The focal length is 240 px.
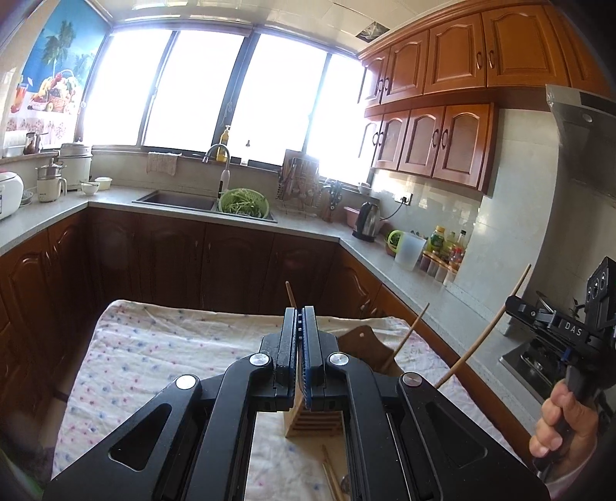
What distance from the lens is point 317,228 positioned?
4.452 ft

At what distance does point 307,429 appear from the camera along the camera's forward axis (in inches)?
10.51

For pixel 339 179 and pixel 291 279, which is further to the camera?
pixel 339 179

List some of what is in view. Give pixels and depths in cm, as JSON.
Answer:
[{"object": "wooden utensil holder", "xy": [313, 422], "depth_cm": 26.0}, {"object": "green colander", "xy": [243, 202], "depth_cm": 136.3}]

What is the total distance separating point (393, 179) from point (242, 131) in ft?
4.012

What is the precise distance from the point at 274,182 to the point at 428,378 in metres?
1.494

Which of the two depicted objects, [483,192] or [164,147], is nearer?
[483,192]

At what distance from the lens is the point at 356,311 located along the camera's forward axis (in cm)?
103.2

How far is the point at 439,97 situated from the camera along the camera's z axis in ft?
2.690

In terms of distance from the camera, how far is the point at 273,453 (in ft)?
0.792

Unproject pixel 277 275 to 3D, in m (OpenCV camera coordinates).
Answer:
(-0.101, 0.123, 1.290)

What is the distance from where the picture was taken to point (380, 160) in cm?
142.8

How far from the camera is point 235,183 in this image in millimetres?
1554

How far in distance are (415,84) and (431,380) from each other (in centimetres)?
133.5

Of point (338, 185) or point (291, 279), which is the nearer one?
point (291, 279)

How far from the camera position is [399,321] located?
24.79 inches

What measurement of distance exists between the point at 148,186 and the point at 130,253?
0.614 m

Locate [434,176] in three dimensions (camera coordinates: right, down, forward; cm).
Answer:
(67.3, -37.1, 97.2)
